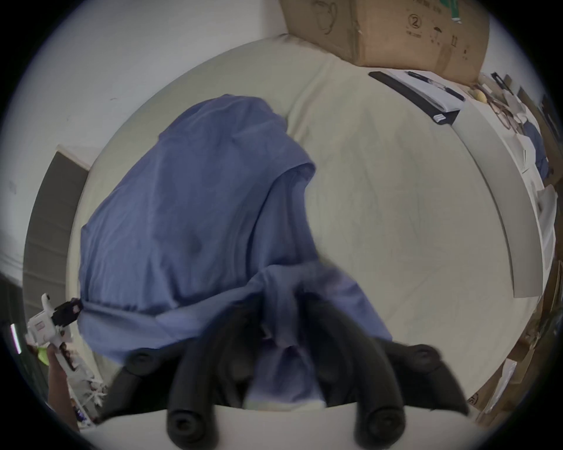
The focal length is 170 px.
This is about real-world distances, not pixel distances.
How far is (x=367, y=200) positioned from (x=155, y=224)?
22.8 cm

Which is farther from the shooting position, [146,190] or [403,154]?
[146,190]

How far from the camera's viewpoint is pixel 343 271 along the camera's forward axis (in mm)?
122

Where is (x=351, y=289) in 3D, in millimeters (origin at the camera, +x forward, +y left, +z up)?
(115, -54, -49)

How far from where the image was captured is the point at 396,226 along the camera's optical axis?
122 millimetres

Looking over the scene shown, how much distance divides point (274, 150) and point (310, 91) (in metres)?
0.140

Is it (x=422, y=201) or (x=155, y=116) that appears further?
(x=155, y=116)

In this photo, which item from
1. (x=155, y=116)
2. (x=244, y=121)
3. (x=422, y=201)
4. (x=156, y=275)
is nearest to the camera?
(x=422, y=201)

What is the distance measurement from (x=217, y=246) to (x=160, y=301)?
0.105 metres

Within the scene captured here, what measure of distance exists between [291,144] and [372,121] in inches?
4.34

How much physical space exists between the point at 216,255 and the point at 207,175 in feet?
0.285

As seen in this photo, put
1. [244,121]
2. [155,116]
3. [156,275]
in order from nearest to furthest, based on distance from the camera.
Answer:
1. [156,275]
2. [244,121]
3. [155,116]

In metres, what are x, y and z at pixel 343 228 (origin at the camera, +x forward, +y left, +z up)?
(0.132, -0.051, -0.002)

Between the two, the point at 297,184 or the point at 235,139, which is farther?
the point at 235,139

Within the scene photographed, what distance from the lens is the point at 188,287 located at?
0.145m

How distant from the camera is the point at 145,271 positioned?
0.515 ft

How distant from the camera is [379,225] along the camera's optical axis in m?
0.126

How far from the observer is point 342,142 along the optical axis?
157mm

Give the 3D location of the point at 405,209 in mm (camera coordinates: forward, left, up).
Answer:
(124, -113, 14)

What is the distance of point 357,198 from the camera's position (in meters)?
0.137

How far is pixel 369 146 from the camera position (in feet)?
0.490

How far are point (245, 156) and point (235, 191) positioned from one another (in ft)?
0.130

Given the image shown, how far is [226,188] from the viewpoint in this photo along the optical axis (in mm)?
161
